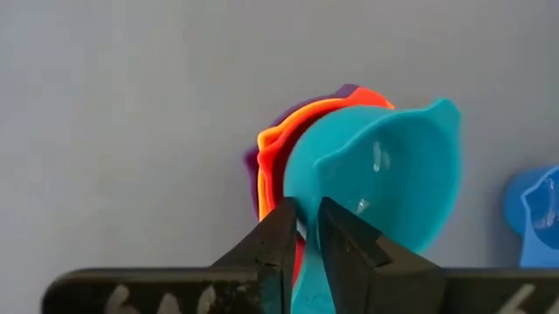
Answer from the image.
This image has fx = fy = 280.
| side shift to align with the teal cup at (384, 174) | 3.6 centimeters right |
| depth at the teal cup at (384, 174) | 12.7 centimeters |
